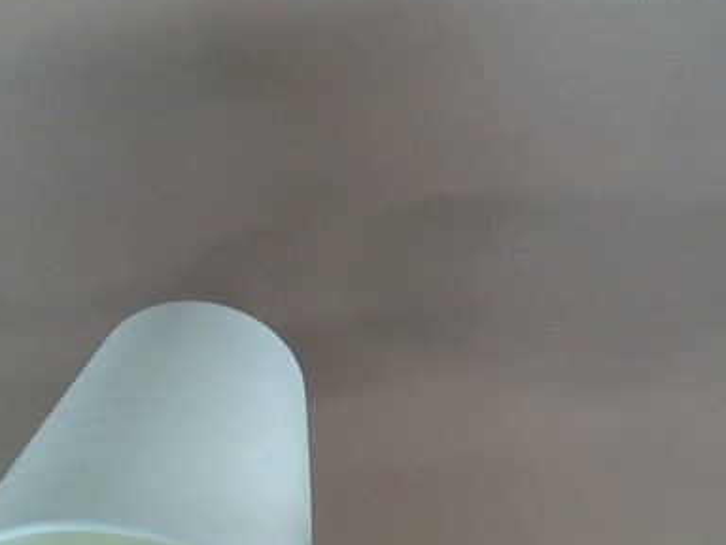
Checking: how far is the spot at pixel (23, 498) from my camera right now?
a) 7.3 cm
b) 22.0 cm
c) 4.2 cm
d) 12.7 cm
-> d
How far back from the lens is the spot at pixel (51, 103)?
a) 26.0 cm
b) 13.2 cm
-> a
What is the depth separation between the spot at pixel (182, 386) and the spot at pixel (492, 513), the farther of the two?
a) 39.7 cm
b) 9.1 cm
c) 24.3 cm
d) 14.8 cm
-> d
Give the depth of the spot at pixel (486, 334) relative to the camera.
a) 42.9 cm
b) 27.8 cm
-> b
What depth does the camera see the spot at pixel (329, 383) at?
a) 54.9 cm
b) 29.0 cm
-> b
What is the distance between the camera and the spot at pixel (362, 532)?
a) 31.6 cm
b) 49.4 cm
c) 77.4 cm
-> a
